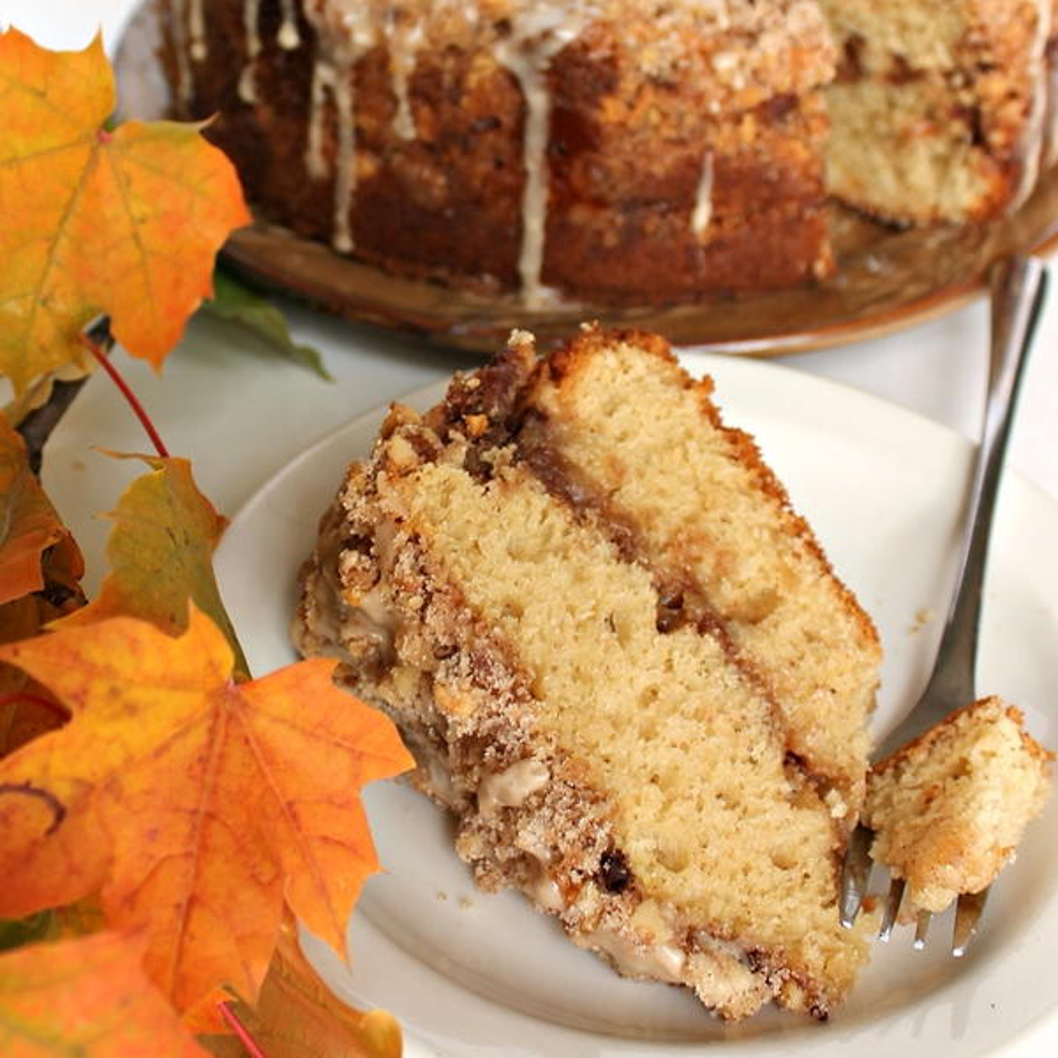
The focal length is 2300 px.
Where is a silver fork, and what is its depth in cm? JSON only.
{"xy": [967, 596], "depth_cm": 45.4}
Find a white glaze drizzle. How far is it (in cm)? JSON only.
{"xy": [344, 101], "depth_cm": 54.4}
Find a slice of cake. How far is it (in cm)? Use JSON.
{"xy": [612, 663], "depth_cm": 41.2}
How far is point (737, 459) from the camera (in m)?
0.450
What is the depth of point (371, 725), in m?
0.333
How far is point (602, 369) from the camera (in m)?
0.445
